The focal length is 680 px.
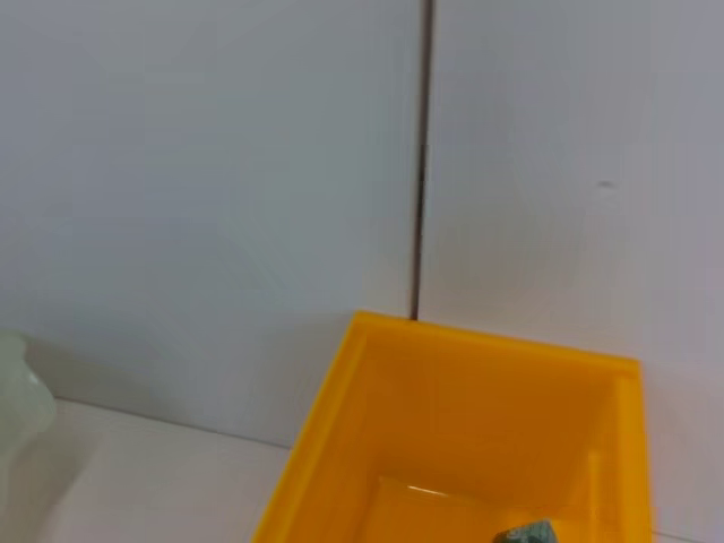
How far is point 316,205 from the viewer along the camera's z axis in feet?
1.044

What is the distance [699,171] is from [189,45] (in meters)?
0.212

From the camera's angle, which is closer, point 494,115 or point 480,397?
point 494,115

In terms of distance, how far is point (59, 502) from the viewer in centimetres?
39.7

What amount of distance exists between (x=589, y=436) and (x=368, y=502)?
131mm

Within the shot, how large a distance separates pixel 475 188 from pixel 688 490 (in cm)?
20.3

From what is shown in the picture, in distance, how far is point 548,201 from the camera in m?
0.285

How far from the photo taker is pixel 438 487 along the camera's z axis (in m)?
0.399

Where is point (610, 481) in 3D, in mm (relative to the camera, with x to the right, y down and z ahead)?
(99, 86, 284)

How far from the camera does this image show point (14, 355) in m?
0.421

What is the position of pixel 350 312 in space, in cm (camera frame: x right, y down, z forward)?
(-1.0, 2.0, 35.1)

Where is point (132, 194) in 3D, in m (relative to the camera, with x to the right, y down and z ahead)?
(-0.119, -0.040, 0.347)

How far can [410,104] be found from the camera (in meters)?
0.277

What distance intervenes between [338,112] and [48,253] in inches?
8.06

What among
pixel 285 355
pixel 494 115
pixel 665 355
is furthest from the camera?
pixel 285 355

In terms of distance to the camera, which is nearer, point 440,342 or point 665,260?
point 665,260

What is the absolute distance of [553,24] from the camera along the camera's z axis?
0.804 feet

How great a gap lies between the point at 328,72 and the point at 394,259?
0.091 m

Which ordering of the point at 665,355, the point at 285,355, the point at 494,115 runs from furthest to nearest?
the point at 285,355 > the point at 665,355 > the point at 494,115

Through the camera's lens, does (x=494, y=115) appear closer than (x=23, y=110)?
Yes

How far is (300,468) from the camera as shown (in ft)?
0.893

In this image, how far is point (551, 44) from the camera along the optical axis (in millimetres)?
249

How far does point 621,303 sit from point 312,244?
0.473 feet
